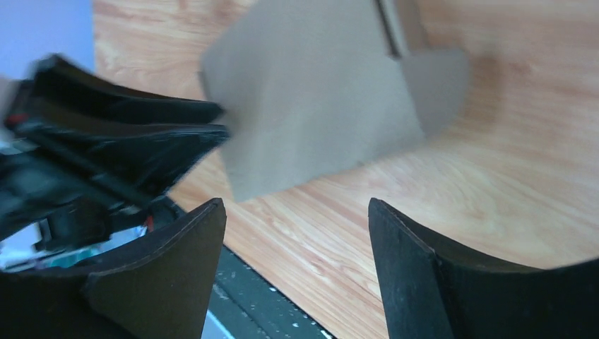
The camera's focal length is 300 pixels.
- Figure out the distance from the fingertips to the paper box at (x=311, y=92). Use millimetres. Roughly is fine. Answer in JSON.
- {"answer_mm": 83}
